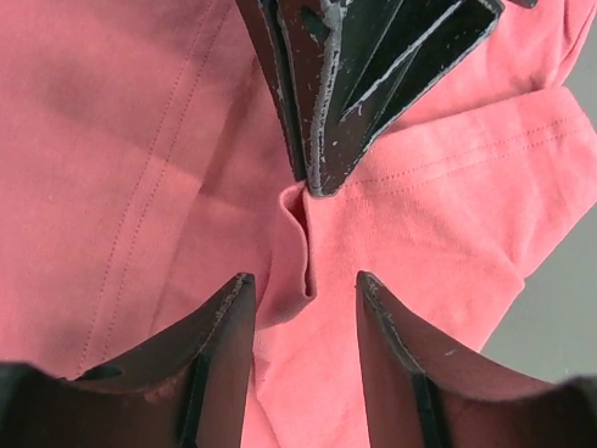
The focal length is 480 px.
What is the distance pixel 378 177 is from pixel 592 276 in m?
0.134

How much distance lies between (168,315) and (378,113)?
106 millimetres

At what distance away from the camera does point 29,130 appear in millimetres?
162

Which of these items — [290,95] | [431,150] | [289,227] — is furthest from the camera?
[431,150]

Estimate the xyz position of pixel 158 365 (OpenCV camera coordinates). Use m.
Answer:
(-0.023, 0.023, 0.078)

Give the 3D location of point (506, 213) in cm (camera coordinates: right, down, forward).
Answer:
(9.3, -0.5, 21.2)

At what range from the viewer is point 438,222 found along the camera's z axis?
0.640ft

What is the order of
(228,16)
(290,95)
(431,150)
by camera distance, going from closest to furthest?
(290,95) < (228,16) < (431,150)

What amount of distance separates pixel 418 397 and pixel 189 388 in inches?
1.32

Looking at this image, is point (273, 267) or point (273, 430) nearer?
point (273, 267)

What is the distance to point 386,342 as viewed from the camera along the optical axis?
0.300 ft

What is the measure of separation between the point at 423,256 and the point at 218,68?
11.2cm

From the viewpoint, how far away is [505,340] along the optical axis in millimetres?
227

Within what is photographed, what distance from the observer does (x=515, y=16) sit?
21.4 centimetres

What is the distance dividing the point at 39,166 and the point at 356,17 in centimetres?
11.7

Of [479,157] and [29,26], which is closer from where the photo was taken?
[29,26]

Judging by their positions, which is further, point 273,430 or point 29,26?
point 273,430

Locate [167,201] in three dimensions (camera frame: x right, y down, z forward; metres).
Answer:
(-0.048, -0.008, 0.176)

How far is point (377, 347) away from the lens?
10.2cm

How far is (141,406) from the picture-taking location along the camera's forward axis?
0.051 metres

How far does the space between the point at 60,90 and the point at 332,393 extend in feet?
0.515

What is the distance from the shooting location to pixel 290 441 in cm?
19.6

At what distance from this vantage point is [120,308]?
169mm
